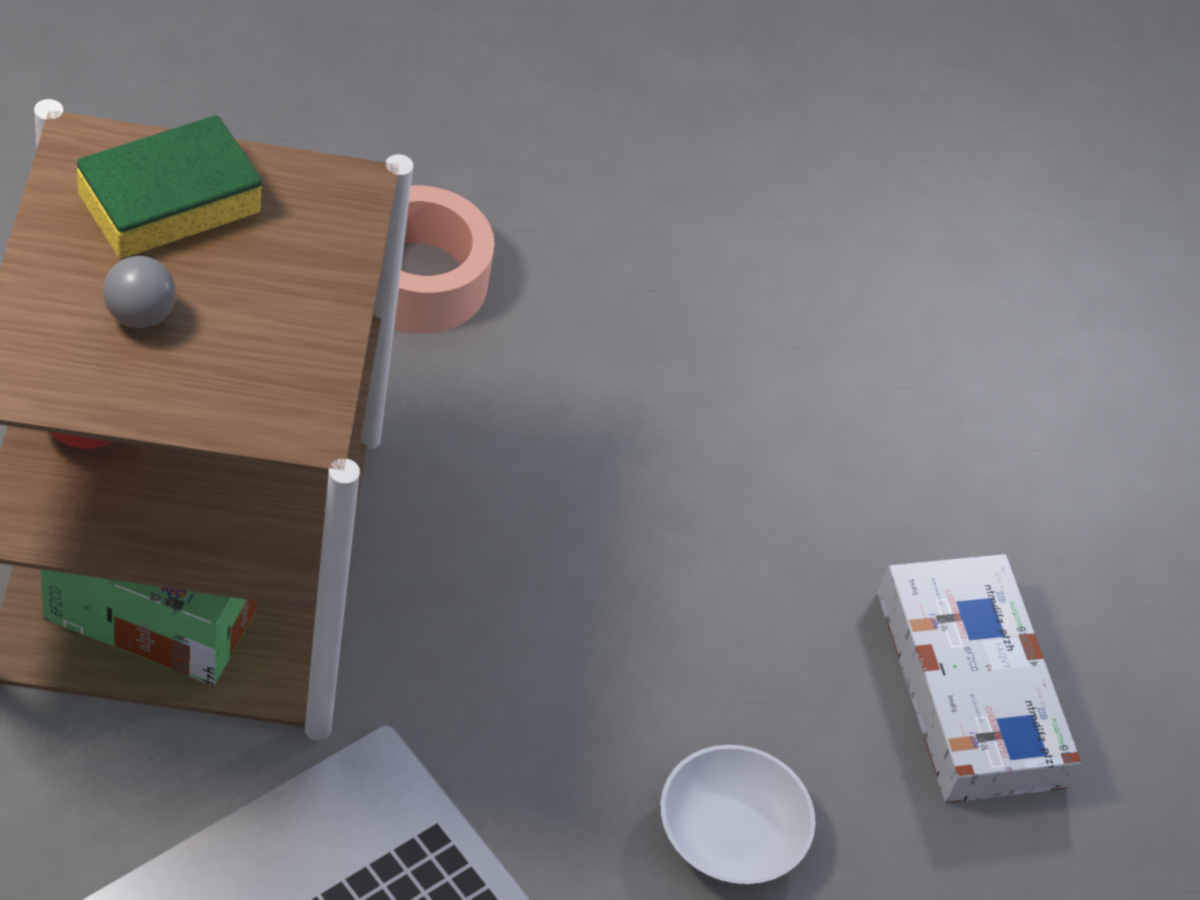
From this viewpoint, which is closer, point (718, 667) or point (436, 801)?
point (436, 801)

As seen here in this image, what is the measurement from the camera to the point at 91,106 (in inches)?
79.13

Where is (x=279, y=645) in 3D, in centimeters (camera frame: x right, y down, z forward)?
(-22.0, 13.4, 172.5)

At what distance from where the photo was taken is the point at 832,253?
202.7cm

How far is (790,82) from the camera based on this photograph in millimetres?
2140

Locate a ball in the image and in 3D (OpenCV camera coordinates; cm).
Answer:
[139, 292], at (-27.0, -9.2, 147.5)

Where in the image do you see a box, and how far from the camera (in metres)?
[977,678], 1.752 metres

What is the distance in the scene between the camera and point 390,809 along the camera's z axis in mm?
1653

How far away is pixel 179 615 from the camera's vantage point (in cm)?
164.5

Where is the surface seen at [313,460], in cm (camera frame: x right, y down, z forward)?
(-16.7, 0.6, 146.6)

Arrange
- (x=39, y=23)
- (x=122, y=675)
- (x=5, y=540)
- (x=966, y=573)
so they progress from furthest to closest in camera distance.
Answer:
1. (x=39, y=23)
2. (x=966, y=573)
3. (x=122, y=675)
4. (x=5, y=540)

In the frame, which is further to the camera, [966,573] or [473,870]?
[966,573]

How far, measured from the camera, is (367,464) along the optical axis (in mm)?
1834

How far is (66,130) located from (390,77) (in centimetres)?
52.0

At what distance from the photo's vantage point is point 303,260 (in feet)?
5.11

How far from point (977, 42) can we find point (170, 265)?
924 mm

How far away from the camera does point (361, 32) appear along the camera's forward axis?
2.10m

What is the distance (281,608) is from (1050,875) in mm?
557

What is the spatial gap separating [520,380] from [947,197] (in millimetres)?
422
